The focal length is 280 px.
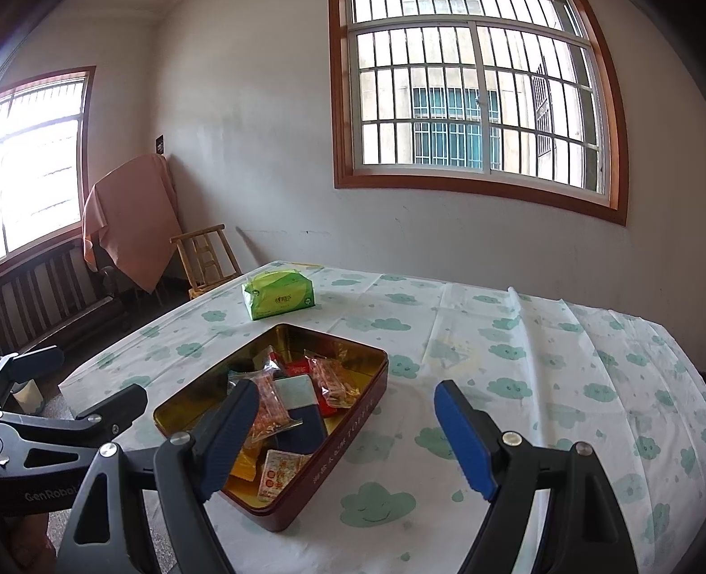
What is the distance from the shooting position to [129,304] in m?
1.87

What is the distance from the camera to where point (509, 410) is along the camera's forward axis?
0.906ft

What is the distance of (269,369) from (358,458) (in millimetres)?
147

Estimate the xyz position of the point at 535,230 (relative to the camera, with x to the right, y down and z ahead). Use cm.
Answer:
(84.6, -27.8, 106.2)

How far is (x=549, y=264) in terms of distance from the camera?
1.07 metres

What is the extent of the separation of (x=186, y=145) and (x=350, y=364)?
2.32 meters

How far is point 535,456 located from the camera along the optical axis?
2.46 inches

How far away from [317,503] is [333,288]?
0.51 m

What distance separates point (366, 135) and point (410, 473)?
163.5 centimetres

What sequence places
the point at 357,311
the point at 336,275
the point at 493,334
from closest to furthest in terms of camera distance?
the point at 493,334
the point at 357,311
the point at 336,275

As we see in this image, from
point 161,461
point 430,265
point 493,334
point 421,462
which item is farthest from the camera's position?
point 430,265

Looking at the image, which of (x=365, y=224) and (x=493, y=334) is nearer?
(x=493, y=334)

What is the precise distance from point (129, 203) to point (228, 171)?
888 mm

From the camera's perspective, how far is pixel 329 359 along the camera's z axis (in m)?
0.36

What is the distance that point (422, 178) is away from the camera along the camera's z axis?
3.995 ft

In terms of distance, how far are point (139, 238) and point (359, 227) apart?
1.72 meters

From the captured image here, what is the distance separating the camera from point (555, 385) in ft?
0.99

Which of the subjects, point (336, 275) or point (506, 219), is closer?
point (336, 275)

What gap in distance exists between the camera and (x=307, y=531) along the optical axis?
0.518 ft

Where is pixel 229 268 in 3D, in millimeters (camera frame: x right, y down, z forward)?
(-856, -137, 1790)

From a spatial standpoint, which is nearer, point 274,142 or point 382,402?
point 382,402

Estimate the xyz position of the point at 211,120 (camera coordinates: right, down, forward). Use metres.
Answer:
(-1.021, -1.255, 1.574)

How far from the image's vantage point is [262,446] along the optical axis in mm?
231
